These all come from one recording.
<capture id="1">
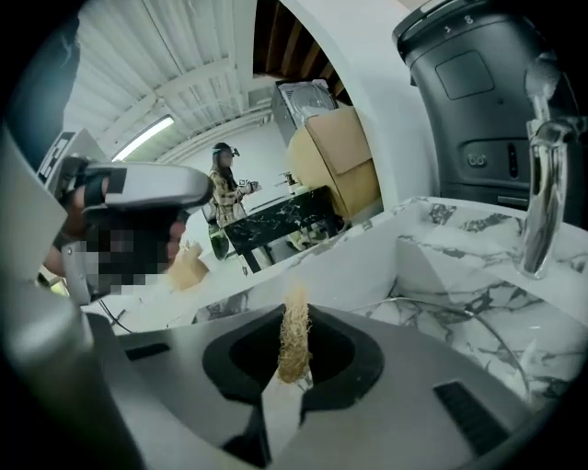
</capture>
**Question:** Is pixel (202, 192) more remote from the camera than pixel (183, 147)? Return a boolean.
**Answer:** False

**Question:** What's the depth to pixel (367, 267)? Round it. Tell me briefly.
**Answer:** That's 20 centimetres.

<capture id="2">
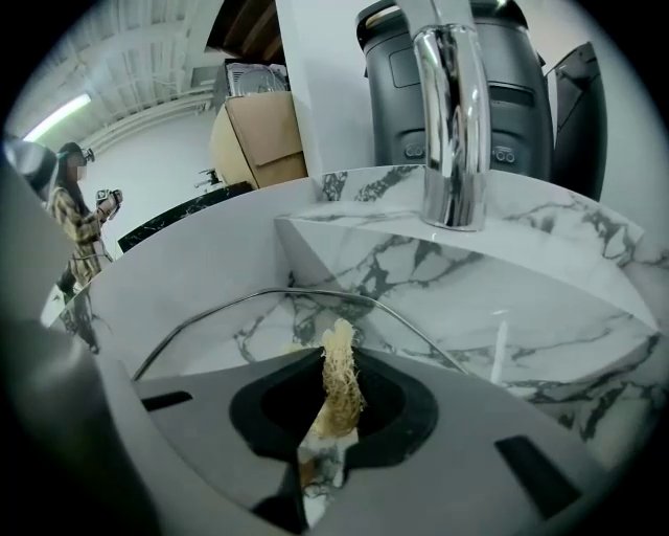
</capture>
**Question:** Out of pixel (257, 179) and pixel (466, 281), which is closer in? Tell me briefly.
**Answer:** Pixel (466, 281) is closest.

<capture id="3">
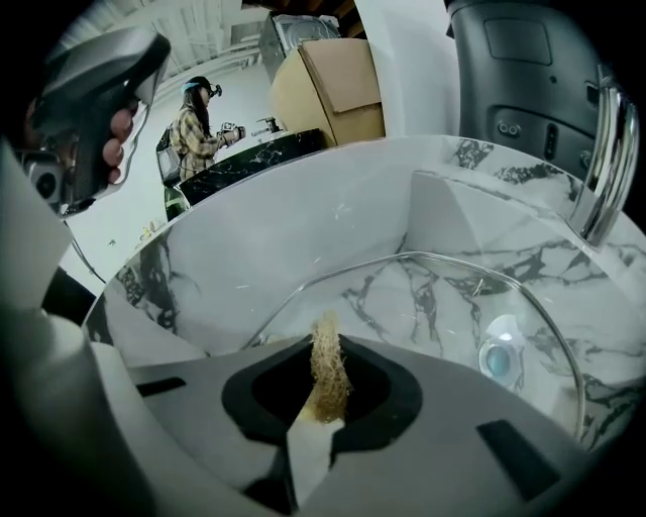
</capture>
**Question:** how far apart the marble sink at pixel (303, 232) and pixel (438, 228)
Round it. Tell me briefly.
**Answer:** Approximately 16 centimetres.

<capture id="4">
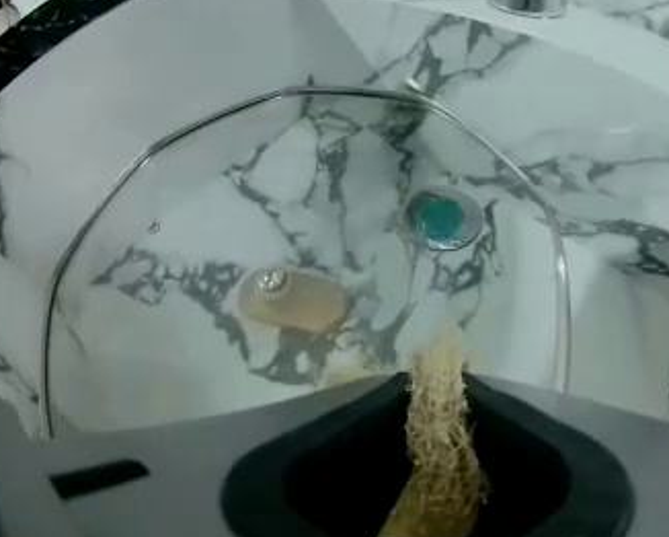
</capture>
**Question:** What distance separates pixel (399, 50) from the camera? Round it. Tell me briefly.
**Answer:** Roughly 18 centimetres.

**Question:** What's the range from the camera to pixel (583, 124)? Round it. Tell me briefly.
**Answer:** About 11 centimetres from the camera.

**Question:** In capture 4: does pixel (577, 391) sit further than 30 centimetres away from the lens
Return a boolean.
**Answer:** False

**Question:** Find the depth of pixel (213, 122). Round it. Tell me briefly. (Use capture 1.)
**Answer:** Roughly 221 centimetres from the viewpoint.

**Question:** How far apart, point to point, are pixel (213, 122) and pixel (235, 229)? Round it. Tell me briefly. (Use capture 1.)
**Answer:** Looks like 318 centimetres.

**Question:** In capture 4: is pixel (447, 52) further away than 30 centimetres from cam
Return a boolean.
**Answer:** False

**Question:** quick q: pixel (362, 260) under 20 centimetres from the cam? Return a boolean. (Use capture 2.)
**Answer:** True

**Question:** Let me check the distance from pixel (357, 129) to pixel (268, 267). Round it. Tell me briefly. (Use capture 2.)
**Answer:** About 72 centimetres, straight-line.

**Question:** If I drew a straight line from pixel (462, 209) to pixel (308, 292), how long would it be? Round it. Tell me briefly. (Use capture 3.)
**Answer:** Estimated: 19 centimetres.

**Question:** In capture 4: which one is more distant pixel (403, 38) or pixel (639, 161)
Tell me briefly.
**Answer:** Pixel (403, 38), by depth.

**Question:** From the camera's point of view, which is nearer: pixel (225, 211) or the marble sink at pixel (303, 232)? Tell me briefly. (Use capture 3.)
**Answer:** Pixel (225, 211), I think.

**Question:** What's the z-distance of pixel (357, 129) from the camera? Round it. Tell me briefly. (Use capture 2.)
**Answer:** It's 55 centimetres away.

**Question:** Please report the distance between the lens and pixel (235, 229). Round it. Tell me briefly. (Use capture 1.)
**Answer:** Approximately 57 centimetres.

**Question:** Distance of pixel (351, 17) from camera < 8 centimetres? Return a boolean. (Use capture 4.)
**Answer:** False

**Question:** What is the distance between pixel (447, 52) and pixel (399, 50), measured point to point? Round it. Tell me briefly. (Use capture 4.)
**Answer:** Just about 4 centimetres.

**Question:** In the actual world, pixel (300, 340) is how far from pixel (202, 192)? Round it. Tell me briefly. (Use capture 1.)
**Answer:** Roughly 13 centimetres.

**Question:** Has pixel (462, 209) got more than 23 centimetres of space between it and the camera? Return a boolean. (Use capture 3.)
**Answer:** False

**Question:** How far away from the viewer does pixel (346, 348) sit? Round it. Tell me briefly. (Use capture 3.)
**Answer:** Approximately 9 centimetres.

